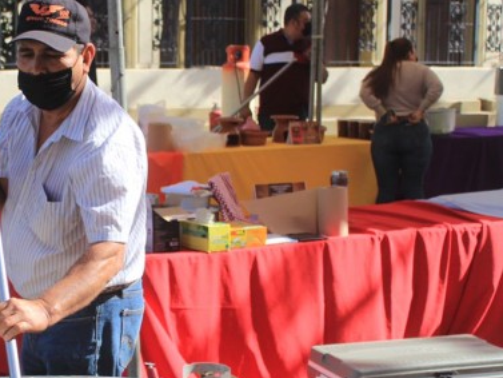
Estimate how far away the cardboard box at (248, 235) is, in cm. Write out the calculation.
Endpoints: (229, 236), (267, 236)
Actual size ~ 16.7 cm
Apparent size = 267 - 229 = 38 px
Focal length ~ 1220 px
Distance from the camera = focal length * actual size / apparent size = 1220 * 16.7 / 38 = 536.2 cm
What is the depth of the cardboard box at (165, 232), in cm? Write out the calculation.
Endpoints: (162, 209), (162, 252)
Actual size ~ 18.5 cm
Apparent size = 252 - 209 = 43 px
Distance from the camera = focal length * actual size / apparent size = 1220 * 18.5 / 43 = 524.9 cm
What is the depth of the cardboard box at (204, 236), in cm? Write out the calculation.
Endpoints: (180, 234), (229, 239)
Actual size ~ 21.1 cm
Apparent size = sqrt((229 - 180)**2 + (239 - 234)**2) = 49 px
Distance from the camera = focal length * actual size / apparent size = 1220 * 21.1 / 49 = 525.3 cm
